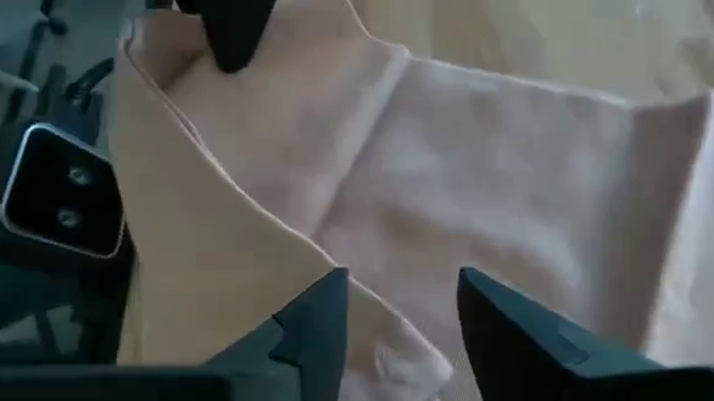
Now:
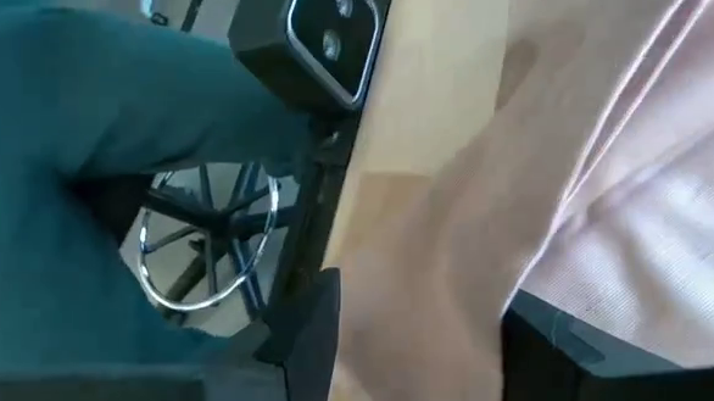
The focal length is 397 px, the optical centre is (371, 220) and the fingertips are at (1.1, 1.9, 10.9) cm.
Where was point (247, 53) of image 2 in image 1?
out of view
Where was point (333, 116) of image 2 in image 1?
[103, 271]
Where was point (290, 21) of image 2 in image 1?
[5, 211]
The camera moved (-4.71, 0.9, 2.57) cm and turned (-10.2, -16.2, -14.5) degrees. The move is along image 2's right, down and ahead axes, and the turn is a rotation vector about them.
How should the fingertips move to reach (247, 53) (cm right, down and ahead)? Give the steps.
Match in image 1: out of view, so can't triangulate
Depth by eye ≈ 12.7 cm
Right of the camera = (x - centre x) · depth / focal length = (247 - 371) · 12.7 / 397 = -4.0 cm
Down from the camera = (y - centre y) · depth / focal length = (53 - 220) · 12.7 / 397 = -5.3 cm
From the fingertips = (right, down, depth) - fingertips = (-4.0, -5.3, 12.7) - (1.1, 1.9, 10.9) = (-5.1, -7.2, 1.8) cm
Between the fingers? no
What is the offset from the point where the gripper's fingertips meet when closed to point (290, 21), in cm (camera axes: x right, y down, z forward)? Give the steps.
Match in image 1: (5, 211)
Lens distortion: small
Corrected for the turn = (5, 211) rotated by (10.2, 16.2, 14.5) degrees = (183, 82)
Shift in x = 183 - 290 = -107 px
Pixels from centre = 183 - 371 = -188 px
Depth = (focal length · move right - pixels from centre · move ahead) / shift = (397 · (-4.71) - (-188) · 2.57) / (-107) = (-1869.87 - (-483.16)) / (-107) = -1386.71 / (-107) = 13.0 cm
Right of the camera = (x - centre x) · depth / focal length = (290 - 371) · 13.0 / 397 = -2.7 cm
Down from the camera = (y - centre y) · depth / focal length = (21 - 220) · 13.0 / 397 = -6.5 cm
From the fingertips = (right, down, depth) - fingertips = (-2.7, -6.5, 13.0) - (1.1, 1.9, 10.9) = (-3.8, -8.4, 2.1) cm
Between the fingers? no
